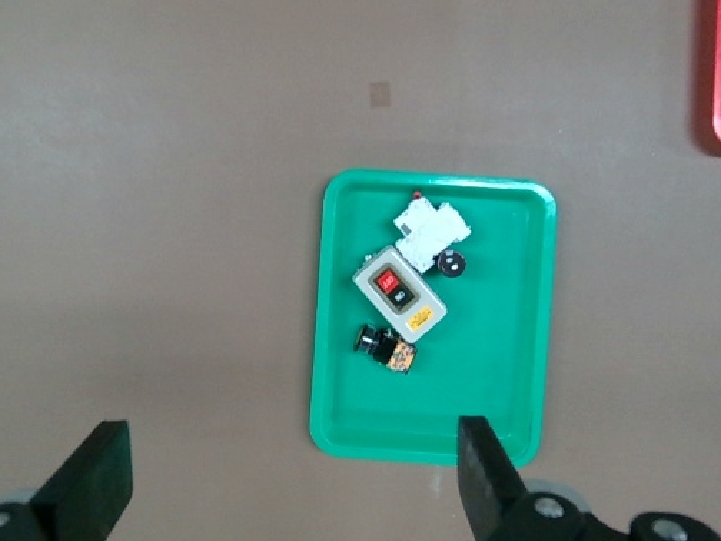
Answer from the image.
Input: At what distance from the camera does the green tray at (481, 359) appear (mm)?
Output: 650 mm
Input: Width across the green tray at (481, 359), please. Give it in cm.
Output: 26.2 cm
